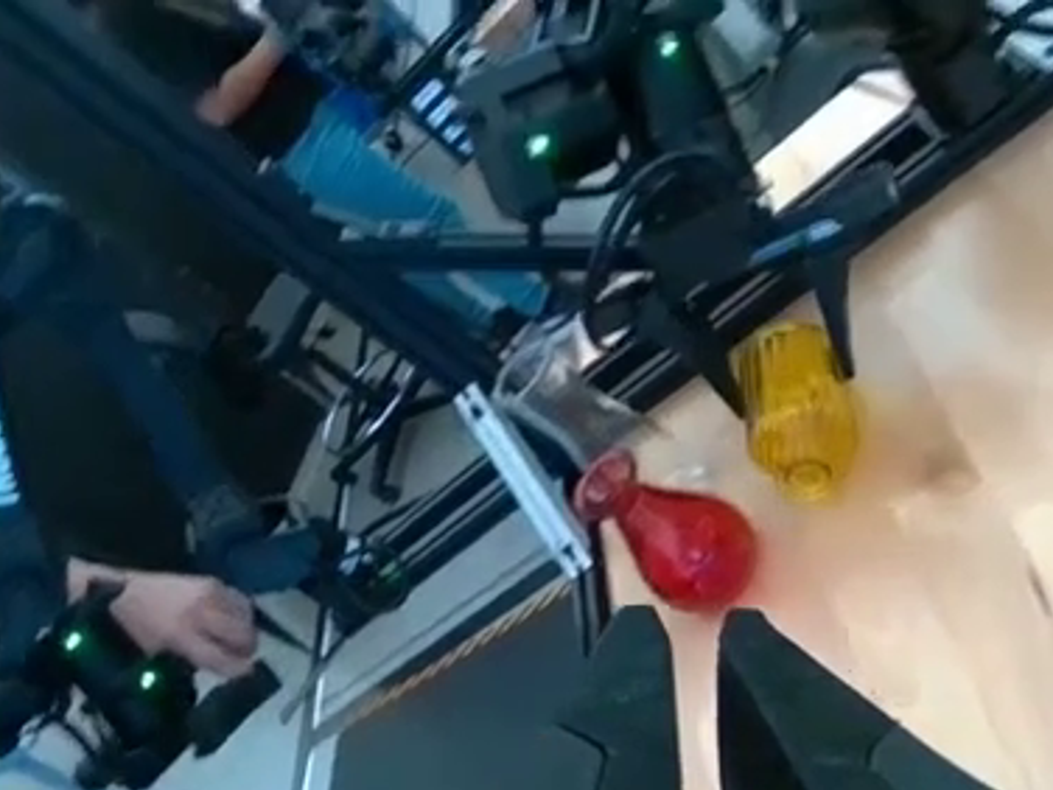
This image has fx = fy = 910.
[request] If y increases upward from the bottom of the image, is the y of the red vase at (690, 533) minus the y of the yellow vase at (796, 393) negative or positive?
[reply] negative
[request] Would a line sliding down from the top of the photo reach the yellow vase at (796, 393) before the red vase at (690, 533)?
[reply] yes
